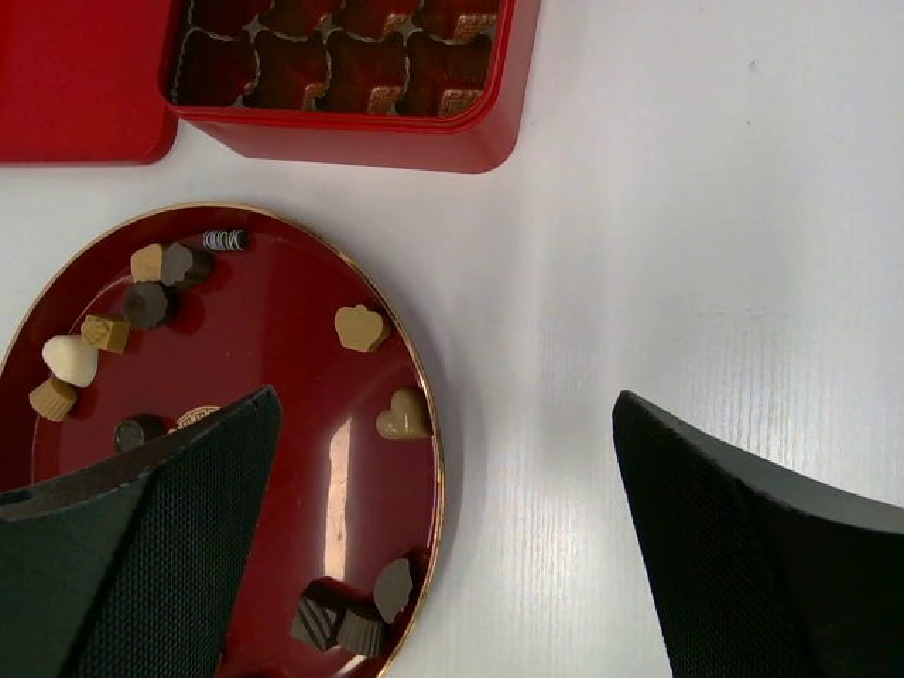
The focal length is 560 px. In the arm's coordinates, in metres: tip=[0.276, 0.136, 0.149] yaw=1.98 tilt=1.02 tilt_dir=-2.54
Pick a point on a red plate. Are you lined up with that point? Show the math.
Red plate: pixel (353, 502)
Going straight down, the gripper lands at: (528, 404)
Offset right in the image: about -0.094 m
Offset up in the image: about -0.053 m
Image right, in the arm's axes = (cos(yaw), sin(yaw)) = (cos(1.98), sin(1.98)) = (-0.398, 0.917)
Image up, in the arm's axes = (-sin(yaw), cos(yaw)) = (-0.917, -0.398)
Move = offset right * image right + offset up * image up = -0.094 * (-0.398, 0.917) + (-0.053) * (-0.917, -0.398) = (0.086, -0.065) m
Goal = tip + move = (0.276, 0.136) + (0.086, -0.065) = (0.362, 0.071) m
Length of the move = sqrt(0.086^2 + (-0.065)^2) = 0.108 m
Lined up (within 0.02 m)? 0.108 >= 0.02, so no
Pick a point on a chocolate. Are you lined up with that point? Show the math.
Chocolate: pixel (187, 267)
Going straight down, the gripper lands at: (528, 404)
Offset right in the image: about -0.192 m
Offset up in the image: about 0.078 m
Image right, in the arm's axes = (cos(yaw), sin(yaw)) = (cos(1.98), sin(1.98)) = (-0.398, 0.917)
Image up, in the arm's axes = (-sin(yaw), cos(yaw)) = (-0.917, -0.398)
Move = offset right * image right + offset up * image up = -0.192 * (-0.398, 0.917) + 0.078 * (-0.917, -0.398) = (0.005, -0.207) m
Goal = tip + move = (0.276, 0.136) + (0.005, -0.207) = (0.281, -0.071) m
Length of the move = sqrt(0.005^2 + (-0.207)^2) = 0.207 m
Lined up (within 0.02 m)? 0.207 >= 0.02, so no
